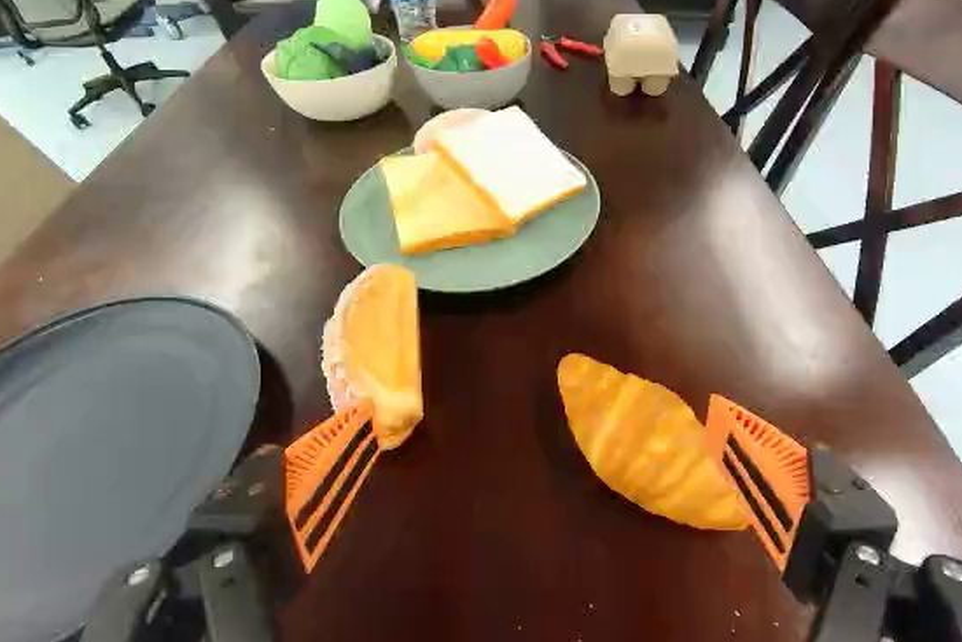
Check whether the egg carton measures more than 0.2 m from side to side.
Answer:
Nope
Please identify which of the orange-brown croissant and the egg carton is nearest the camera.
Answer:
orange-brown croissant
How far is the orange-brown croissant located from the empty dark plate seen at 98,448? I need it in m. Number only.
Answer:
0.358
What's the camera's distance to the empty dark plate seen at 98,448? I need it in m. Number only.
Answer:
0.272
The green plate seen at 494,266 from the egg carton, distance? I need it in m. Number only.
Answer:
0.385
